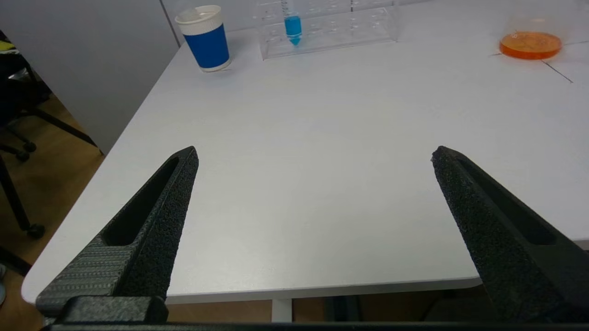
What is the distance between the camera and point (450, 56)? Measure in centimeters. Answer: about 45.3 cm
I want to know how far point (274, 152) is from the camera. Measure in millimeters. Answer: about 355 mm
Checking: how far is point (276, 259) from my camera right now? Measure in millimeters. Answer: about 256 mm
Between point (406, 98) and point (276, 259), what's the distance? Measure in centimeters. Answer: about 27.3 cm
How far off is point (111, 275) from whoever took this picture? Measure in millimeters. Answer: about 66 mm
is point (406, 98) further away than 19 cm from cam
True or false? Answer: true
